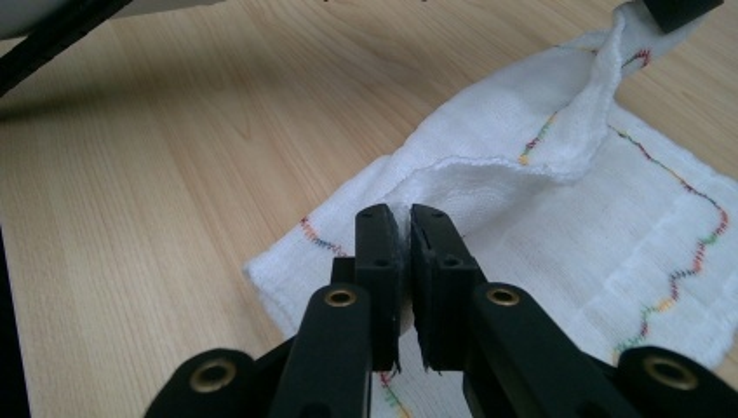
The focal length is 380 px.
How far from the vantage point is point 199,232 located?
0.189 m

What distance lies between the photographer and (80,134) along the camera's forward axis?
218mm

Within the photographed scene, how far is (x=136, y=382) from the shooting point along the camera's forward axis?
0.495 ft

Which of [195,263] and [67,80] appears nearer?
[195,263]

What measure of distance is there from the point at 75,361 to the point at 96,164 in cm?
10.6

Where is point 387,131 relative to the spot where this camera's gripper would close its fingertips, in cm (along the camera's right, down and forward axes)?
(0.3, -5.4, 12.3)

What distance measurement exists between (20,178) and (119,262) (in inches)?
3.20

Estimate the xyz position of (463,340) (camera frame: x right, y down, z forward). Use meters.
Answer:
(0.019, 0.026, 0.076)

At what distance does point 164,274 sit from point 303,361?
0.149 m

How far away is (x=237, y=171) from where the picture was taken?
0.210 meters

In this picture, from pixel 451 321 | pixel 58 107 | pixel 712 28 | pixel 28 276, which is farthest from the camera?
pixel 712 28

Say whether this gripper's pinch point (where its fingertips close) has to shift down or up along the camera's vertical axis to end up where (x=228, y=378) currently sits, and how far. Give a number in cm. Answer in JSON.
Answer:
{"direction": "down", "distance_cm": 1.8}

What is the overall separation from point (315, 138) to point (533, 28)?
0.215 metres

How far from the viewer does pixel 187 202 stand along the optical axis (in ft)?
0.648

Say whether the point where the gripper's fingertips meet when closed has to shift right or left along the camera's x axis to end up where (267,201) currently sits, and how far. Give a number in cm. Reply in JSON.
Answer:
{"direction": "left", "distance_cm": 6.3}

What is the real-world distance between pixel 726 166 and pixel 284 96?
287 millimetres

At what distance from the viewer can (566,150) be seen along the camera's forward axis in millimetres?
192

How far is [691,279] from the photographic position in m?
0.184

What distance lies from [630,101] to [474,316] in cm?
28.0

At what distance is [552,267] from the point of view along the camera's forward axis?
17.8 cm

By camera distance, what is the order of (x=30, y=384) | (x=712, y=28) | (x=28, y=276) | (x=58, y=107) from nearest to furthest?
(x=30, y=384)
(x=28, y=276)
(x=58, y=107)
(x=712, y=28)

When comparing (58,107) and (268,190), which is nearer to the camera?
(268,190)

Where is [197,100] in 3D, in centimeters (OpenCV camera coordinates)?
(-10.8, -6.9, 23.9)

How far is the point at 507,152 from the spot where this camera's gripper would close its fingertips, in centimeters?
10.3

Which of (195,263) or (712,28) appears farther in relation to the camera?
(712,28)

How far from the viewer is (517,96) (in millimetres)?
199

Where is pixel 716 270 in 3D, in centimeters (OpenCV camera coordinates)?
(17.5, 3.1, 19.0)
